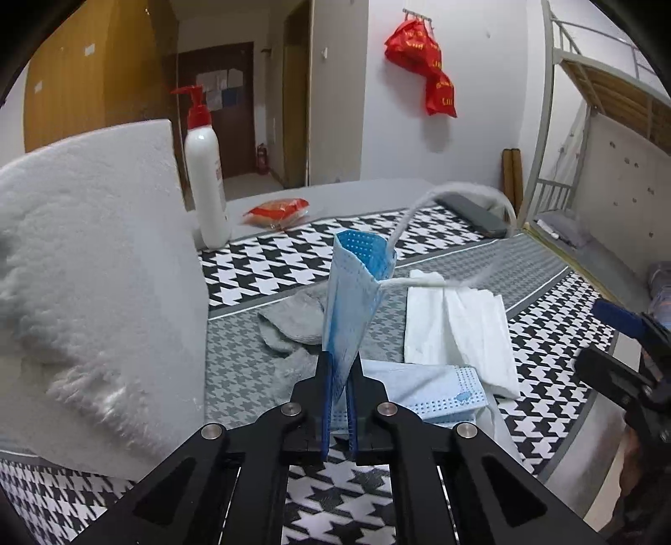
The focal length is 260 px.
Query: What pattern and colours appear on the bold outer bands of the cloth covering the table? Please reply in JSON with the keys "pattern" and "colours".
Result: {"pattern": "houndstooth", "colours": ["black", "white"]}
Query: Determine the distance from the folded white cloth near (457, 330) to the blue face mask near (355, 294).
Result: About 12.8 centimeters apart.
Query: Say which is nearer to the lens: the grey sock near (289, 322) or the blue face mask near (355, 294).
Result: The blue face mask, by the look of it.
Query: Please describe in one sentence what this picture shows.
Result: A black two-fingered gripper holds a blue face mask above a table with a patterned cloth, in a room that also contains a bunk bed and a wooden door.
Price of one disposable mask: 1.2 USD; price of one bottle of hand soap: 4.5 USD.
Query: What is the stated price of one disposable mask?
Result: The stated price of one disposable mask is 1.2 USD.
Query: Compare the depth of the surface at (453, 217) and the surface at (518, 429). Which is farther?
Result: the surface at (453, 217)
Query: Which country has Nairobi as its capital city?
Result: Nairobi is the capital city of Kenya.
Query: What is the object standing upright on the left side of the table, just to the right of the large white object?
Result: It is a white bottle with a red pump top.
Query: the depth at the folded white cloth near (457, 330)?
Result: Depth: 17.8 centimeters.
